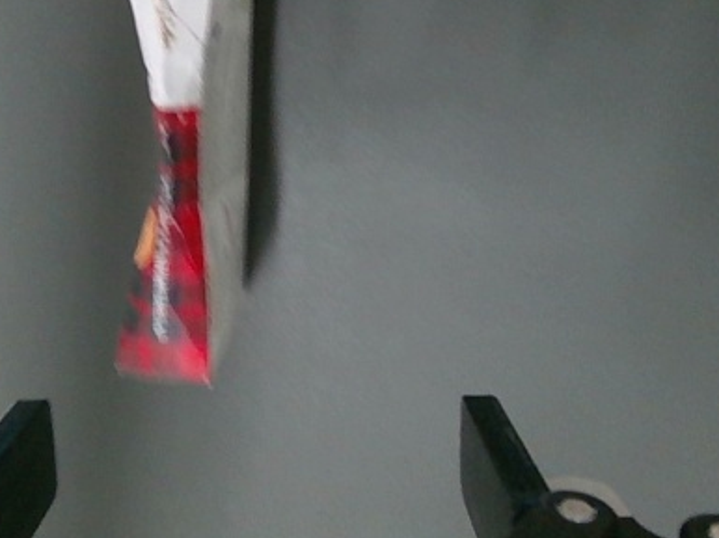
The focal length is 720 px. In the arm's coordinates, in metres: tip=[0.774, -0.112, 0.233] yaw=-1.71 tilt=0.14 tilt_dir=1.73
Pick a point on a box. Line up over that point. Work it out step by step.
Box: pixel (179, 120)
Going straight down, the gripper lands at: (335, 187)
Gap right in the picture ≈ -0.049 m
Gap up in the picture ≈ 0.050 m
Picture right, in the arm's axes = (cos(yaw), sin(yaw)) = (cos(-1.71), sin(-1.71)) = (-0.139, -0.990)
Picture up, in the arm's axes = (-sin(yaw), cos(yaw)) = (0.990, -0.139)
Move = gap right × picture right + gap up × picture up = -0.049 × (-0.139, -0.990) + 0.050 × (0.990, -0.139) = (0.056, 0.042) m
Goal = tip + move = (0.774, -0.112) + (0.056, 0.042) = (0.830, -0.070) m
Length of the move = √(0.056² + 0.042²) = 0.070 m
Already lined up (within 0.02 m)? 0.070 ≥ 0.02, so no
